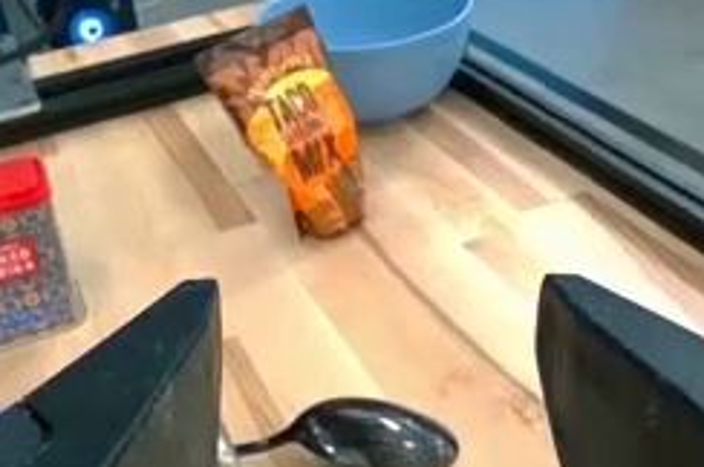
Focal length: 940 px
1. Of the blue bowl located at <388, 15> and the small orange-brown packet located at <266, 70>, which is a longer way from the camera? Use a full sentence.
Of the pair the blue bowl located at <388, 15> and the small orange-brown packet located at <266, 70>, the one farther out is the blue bowl.
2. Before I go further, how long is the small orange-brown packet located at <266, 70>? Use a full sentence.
Tip to tip, the small orange-brown packet located at <266, 70> measures about 122 millimeters.
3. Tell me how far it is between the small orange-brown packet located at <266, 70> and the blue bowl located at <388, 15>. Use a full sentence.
Measured point to point, the small orange-brown packet located at <266, 70> and the blue bowl located at <388, 15> are 219 millimeters apart.
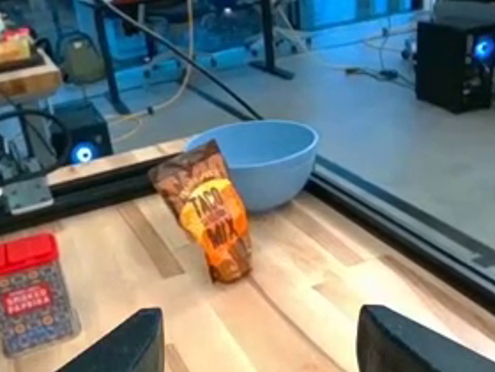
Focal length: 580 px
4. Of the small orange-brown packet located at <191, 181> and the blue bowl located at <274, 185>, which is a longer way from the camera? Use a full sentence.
Of the pair the small orange-brown packet located at <191, 181> and the blue bowl located at <274, 185>, the one farther out is the blue bowl.
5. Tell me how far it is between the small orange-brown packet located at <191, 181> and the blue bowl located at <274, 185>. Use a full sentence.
Measured point to point, the small orange-brown packet located at <191, 181> and the blue bowl located at <274, 185> are 128 millimeters apart.
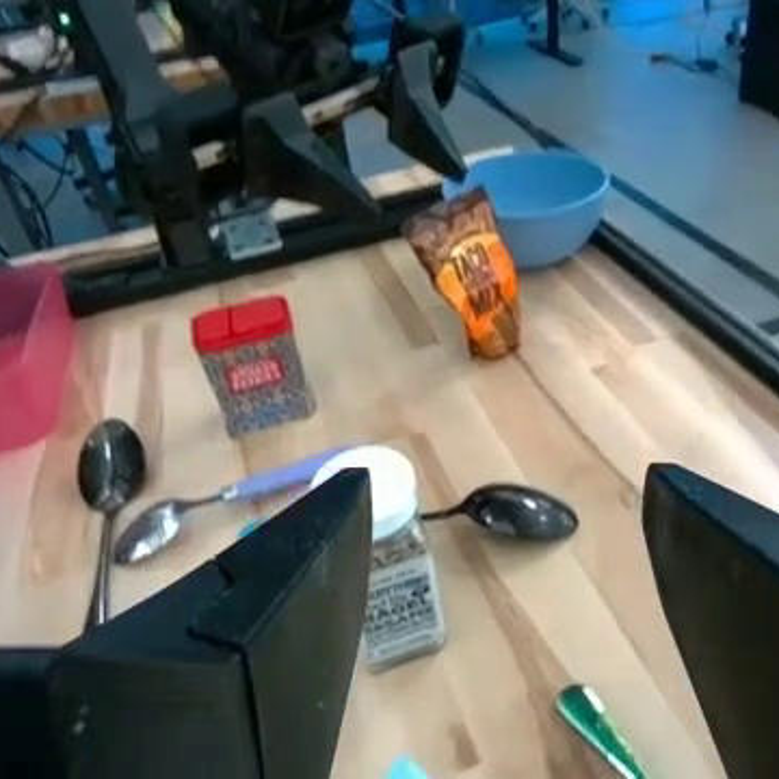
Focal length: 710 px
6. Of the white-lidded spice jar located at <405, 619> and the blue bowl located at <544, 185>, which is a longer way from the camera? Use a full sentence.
Of the pair the white-lidded spice jar located at <405, 619> and the blue bowl located at <544, 185>, the one farther out is the blue bowl.
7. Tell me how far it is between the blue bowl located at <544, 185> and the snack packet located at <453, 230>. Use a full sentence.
Measured point to point, the blue bowl located at <544, 185> and the snack packet located at <453, 230> are 214 millimeters apart.
